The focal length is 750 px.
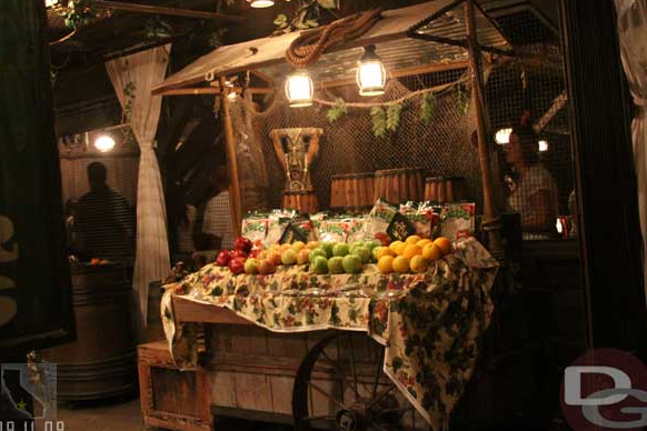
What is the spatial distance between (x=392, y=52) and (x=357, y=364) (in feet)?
9.52

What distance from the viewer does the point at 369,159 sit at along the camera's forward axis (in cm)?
716

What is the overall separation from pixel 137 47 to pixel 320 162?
3339mm

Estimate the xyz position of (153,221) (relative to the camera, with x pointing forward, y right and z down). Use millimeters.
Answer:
(8590, -1943, 70)

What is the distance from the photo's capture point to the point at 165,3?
30.9 feet

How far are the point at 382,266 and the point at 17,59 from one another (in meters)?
3.86

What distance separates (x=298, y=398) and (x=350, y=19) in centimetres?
297

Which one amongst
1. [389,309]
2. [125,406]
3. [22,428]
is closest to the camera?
[22,428]

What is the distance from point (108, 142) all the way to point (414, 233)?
22.8ft

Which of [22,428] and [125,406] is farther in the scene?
[125,406]

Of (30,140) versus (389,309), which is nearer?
(30,140)

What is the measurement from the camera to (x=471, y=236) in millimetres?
5817

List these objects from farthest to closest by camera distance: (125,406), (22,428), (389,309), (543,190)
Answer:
(125,406), (543,190), (389,309), (22,428)

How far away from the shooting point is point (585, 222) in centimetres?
484

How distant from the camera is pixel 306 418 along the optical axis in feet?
18.8

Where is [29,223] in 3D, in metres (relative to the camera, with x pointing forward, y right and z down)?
(1.93, -0.75, 0.02)

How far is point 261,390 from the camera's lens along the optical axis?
6.17 meters

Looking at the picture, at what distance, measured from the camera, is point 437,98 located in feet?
22.1

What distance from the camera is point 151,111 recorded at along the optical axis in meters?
8.80

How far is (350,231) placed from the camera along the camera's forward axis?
21.5 ft

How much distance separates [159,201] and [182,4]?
8.12 feet

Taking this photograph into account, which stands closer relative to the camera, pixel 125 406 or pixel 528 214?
pixel 528 214

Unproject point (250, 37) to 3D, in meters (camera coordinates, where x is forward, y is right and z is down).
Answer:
(8.89, -0.86, -2.12)
